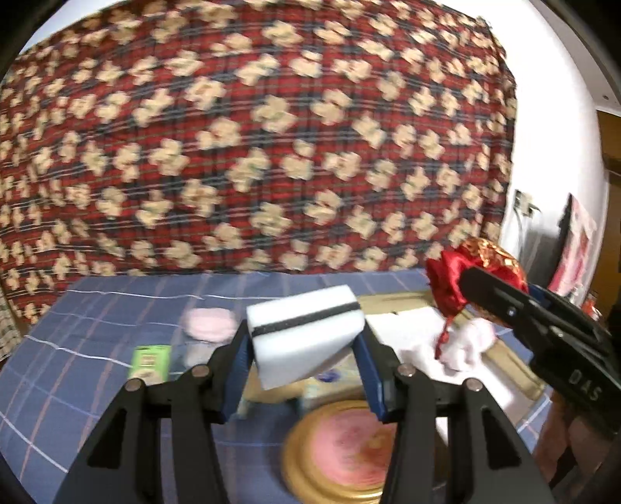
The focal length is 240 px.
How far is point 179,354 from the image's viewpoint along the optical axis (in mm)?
272

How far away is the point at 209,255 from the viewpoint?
1.532ft

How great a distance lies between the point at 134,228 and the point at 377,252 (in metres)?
0.556

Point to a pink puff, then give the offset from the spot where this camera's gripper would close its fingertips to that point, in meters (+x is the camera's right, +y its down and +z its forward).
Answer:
[210, 324], offset (-0.126, 0.045, 0.165)

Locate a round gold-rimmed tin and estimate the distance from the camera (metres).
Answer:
[342, 450], 0.139 metres

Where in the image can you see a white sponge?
[307,333]

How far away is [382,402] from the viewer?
6.7 centimetres

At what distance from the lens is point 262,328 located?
0.094 m

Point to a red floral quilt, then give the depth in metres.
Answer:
(272,155), 0.399 metres

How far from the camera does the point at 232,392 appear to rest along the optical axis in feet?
0.244

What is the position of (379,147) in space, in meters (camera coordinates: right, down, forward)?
(0.158, -0.248, 0.437)

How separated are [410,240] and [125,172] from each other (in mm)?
670

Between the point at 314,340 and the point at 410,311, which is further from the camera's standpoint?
the point at 410,311

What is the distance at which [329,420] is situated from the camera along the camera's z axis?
0.164 metres

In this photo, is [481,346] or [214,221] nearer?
[481,346]

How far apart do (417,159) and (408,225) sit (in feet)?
0.547

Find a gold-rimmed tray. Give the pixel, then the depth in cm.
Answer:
(392, 301), 38.2 cm

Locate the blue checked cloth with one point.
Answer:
(89, 337)

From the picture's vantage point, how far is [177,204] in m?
0.399

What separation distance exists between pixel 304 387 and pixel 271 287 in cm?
28.1

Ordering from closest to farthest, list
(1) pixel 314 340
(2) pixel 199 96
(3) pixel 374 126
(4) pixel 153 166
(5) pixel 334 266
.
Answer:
(1) pixel 314 340
(2) pixel 199 96
(4) pixel 153 166
(3) pixel 374 126
(5) pixel 334 266

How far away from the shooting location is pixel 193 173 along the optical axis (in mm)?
378

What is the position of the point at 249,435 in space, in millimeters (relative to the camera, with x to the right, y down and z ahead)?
(-54, 170, 188)
